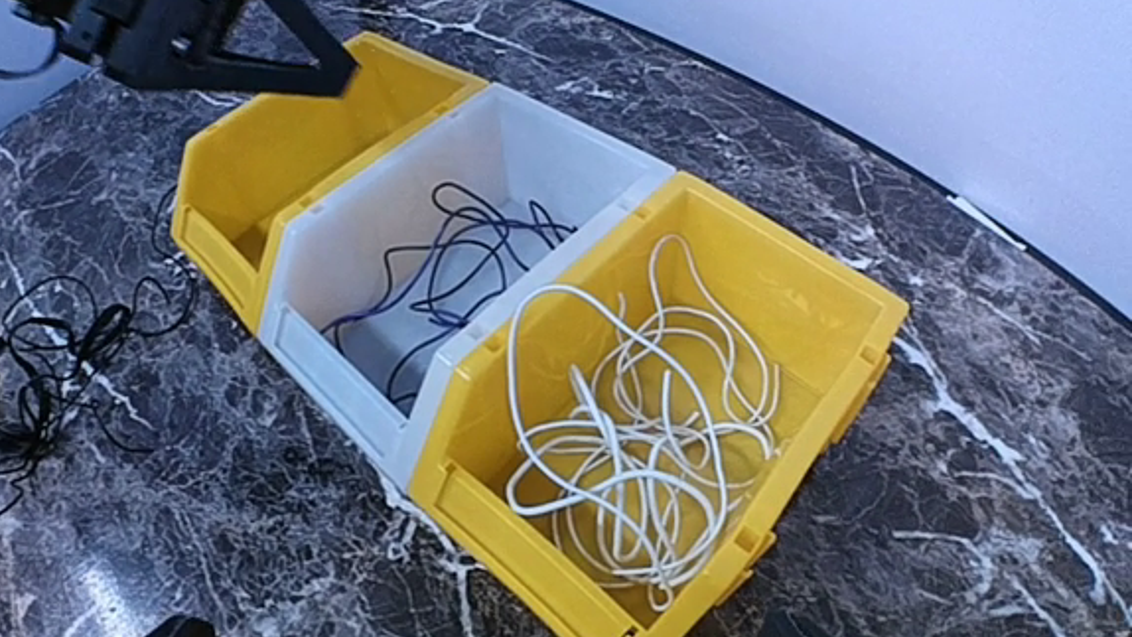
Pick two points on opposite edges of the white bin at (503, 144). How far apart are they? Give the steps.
True size ≈ 18.2 cm
Opposite edges: (314, 397), (553, 111)
Size in pixels = √((553 - 314)² + (397 - 111)²) = 373 px
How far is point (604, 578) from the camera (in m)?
0.260
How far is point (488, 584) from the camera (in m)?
0.271
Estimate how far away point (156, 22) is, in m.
0.200
